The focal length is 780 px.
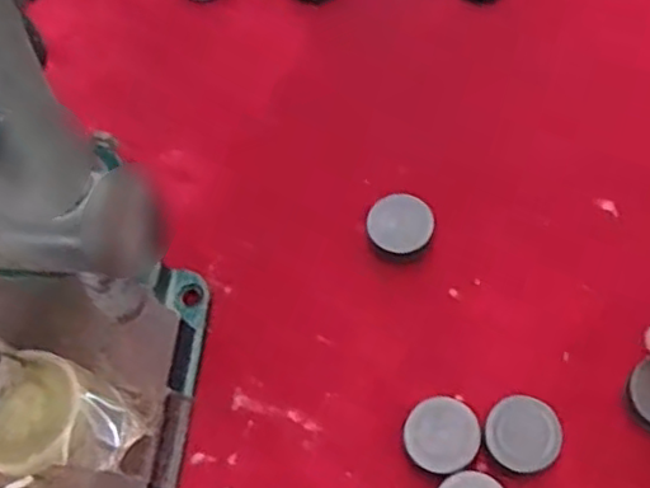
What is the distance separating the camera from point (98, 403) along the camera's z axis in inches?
13.07

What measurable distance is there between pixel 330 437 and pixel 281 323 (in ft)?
0.20

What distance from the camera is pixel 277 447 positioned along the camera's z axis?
356 millimetres

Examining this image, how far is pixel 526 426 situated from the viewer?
0.33m

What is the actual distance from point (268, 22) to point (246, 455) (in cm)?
25.9

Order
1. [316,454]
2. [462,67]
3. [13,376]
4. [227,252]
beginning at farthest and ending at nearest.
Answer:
[462,67] → [227,252] → [316,454] → [13,376]

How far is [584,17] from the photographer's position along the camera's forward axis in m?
0.45

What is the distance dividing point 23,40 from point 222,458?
0.752 ft

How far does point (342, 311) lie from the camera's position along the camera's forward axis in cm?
37.9

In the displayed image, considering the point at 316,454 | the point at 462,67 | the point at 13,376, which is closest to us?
the point at 13,376

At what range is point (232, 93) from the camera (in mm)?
448

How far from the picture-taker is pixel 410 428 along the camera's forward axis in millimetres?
340

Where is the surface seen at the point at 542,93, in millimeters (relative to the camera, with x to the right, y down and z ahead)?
(122, -85, 429)

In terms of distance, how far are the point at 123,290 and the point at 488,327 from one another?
0.645 feet

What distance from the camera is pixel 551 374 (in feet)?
1.16

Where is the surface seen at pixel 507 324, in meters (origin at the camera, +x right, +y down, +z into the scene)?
(0.087, 0.039, 0.367)

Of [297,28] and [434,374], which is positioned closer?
[434,374]

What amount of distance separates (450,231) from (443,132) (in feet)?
0.21

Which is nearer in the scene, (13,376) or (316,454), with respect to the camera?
(13,376)

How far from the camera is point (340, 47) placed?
45.9 cm

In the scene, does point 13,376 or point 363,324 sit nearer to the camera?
point 13,376

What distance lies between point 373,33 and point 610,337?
22.2 centimetres

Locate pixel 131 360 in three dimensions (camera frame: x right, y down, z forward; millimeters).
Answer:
(-84, 51, 350)
